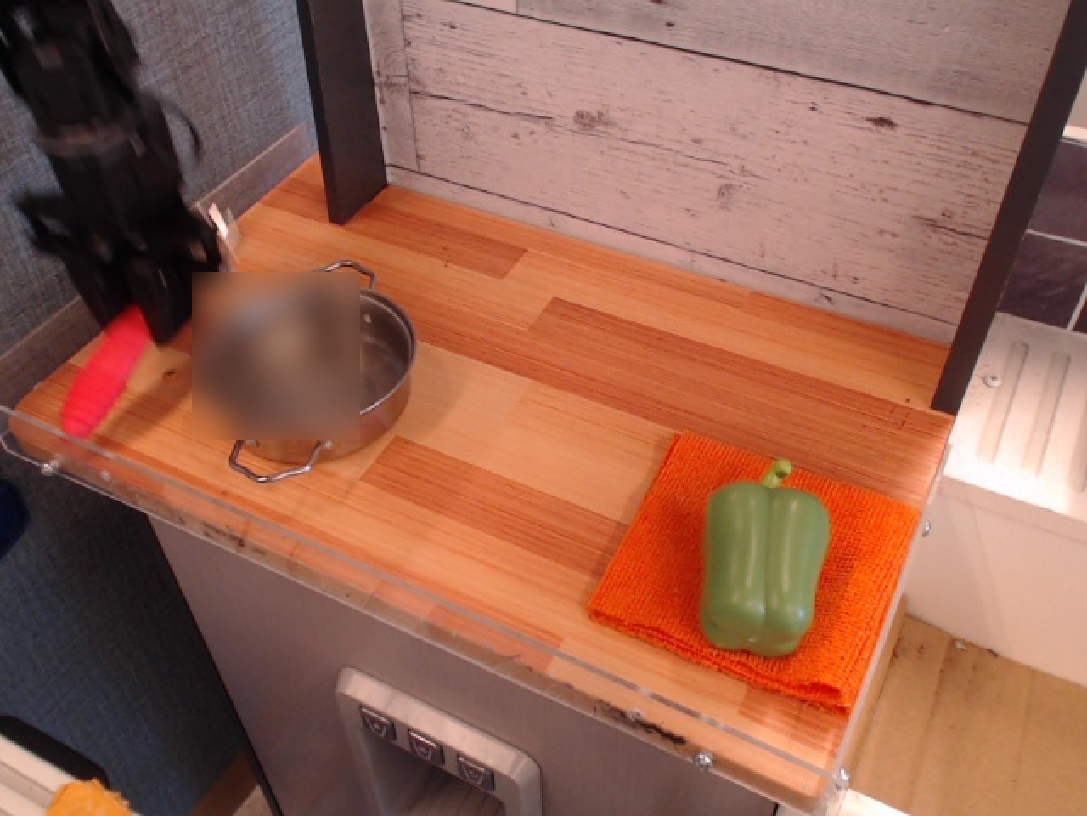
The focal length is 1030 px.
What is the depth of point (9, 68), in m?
0.401
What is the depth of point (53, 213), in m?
0.445
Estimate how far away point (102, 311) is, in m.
0.474
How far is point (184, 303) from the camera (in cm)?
48.3
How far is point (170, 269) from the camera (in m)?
0.453
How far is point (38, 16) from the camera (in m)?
0.403
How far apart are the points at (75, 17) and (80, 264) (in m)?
0.105
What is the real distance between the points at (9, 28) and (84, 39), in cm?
3.9
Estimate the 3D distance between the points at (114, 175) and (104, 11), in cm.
6.4
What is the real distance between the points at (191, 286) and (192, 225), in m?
0.049
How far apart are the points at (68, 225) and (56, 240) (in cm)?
1.1
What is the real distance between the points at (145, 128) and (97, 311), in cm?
9.1
